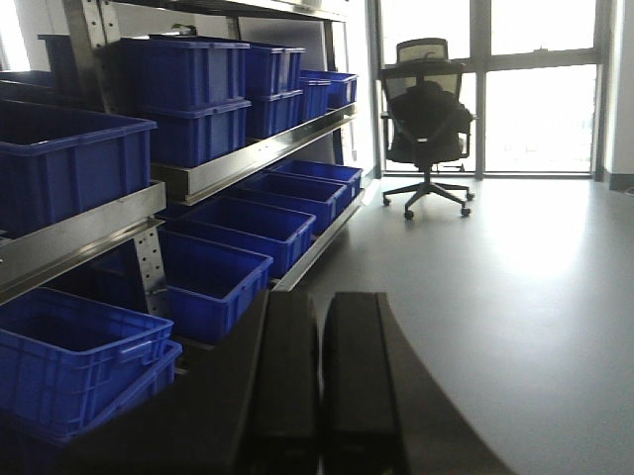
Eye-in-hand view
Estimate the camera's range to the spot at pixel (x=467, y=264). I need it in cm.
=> 239.3 centimeters
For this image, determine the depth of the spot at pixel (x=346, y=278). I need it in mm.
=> 2349 millimeters
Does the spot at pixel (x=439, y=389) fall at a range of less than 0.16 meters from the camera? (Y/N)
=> Y
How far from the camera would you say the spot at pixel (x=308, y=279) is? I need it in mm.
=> 2387 millimeters
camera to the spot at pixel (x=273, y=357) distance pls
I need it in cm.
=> 9.4 centimeters
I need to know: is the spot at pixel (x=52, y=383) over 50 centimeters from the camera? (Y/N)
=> Y
